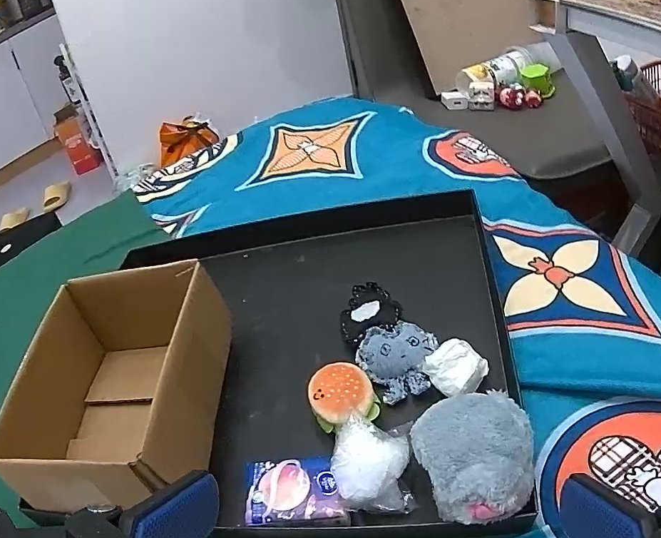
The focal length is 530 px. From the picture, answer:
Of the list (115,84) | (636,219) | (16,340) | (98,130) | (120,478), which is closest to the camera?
(120,478)

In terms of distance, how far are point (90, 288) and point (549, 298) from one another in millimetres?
416

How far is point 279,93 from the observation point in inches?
71.68

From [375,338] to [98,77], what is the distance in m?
1.561

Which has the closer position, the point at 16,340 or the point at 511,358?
the point at 511,358

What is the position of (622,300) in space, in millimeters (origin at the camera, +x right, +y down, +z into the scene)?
(254, 21, 416)

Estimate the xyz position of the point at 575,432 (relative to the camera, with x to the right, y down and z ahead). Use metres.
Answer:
(0.177, 0.115, 0.343)

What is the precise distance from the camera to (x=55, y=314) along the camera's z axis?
0.432m

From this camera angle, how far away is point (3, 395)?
528 mm

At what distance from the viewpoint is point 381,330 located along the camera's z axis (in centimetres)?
42.8

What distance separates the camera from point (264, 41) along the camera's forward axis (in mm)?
1703

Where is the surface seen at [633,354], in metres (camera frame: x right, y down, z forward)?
(0.241, 0.062, 0.373)

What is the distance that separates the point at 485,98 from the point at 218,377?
65.7 cm

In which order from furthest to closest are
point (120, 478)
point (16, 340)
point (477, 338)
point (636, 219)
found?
point (636, 219) > point (16, 340) > point (477, 338) > point (120, 478)

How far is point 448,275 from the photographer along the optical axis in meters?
0.484

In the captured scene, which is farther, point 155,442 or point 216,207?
point 216,207

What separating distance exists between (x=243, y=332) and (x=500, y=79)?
650 mm

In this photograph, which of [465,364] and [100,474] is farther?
[465,364]

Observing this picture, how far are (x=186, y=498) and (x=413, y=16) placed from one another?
0.930 meters

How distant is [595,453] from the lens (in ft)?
1.068

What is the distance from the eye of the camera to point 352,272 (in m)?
0.518

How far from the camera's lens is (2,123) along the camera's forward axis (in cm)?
233.5

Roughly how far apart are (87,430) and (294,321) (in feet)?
0.713
